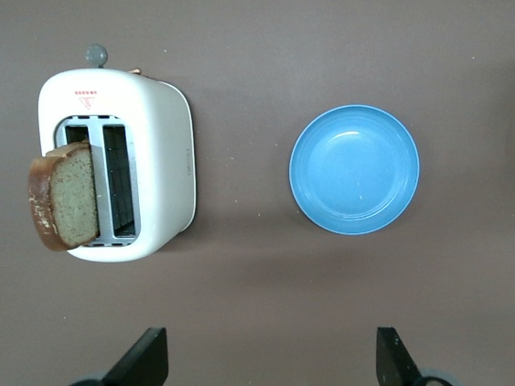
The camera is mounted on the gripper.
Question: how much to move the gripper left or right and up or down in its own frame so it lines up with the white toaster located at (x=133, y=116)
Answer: left by 168 mm, up by 134 mm

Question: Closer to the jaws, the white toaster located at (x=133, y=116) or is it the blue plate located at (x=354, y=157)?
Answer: the white toaster

